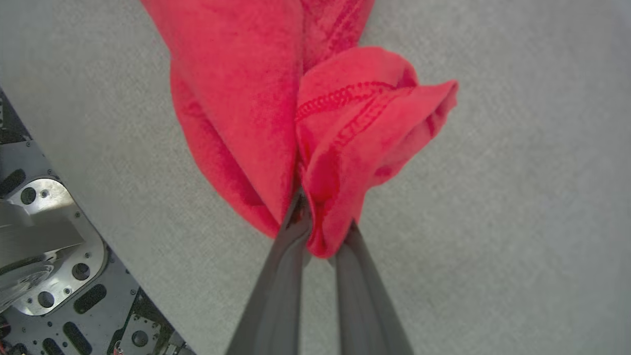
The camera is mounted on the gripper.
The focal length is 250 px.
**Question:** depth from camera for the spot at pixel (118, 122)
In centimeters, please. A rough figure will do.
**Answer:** 17 cm

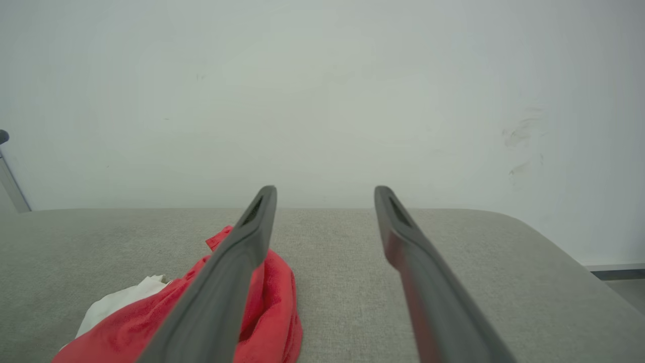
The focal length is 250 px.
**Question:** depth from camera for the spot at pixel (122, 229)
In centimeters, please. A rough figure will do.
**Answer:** 41 cm

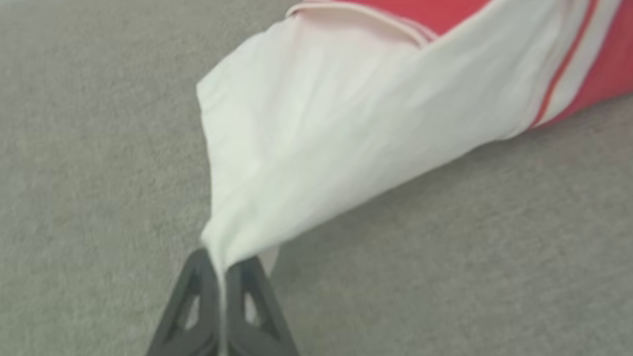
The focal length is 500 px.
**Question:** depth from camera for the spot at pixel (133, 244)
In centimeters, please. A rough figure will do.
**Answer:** 16 cm

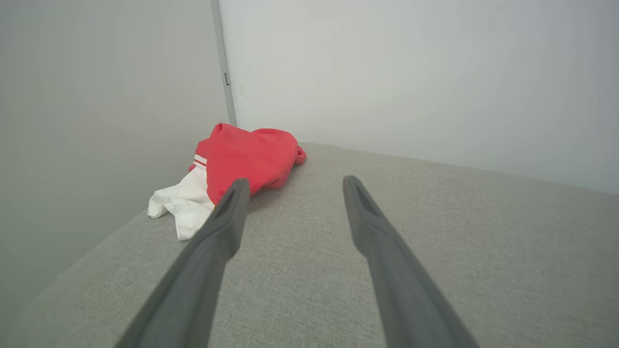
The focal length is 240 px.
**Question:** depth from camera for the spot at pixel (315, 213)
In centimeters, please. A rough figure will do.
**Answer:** 31 cm

